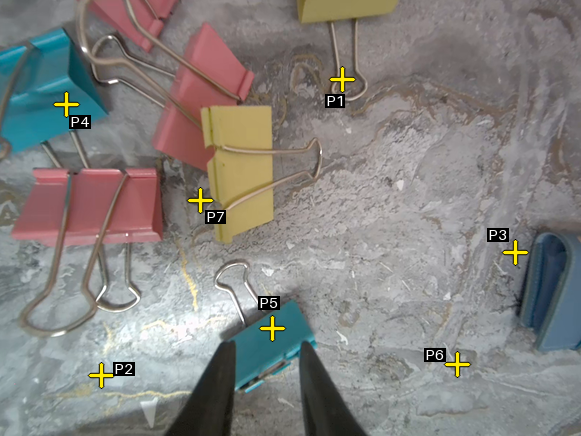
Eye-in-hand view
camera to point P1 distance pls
13.6 centimeters

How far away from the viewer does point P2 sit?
12.6 centimeters

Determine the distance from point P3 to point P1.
17.4 centimeters

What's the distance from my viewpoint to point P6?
19.8 centimeters

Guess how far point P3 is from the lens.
19.4 centimeters

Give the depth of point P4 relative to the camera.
9.1 centimeters

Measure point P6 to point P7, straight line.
21.9 centimeters

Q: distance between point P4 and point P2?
13.1 centimeters

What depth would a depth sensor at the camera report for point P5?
13.4 centimeters

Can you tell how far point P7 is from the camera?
12.5 centimeters

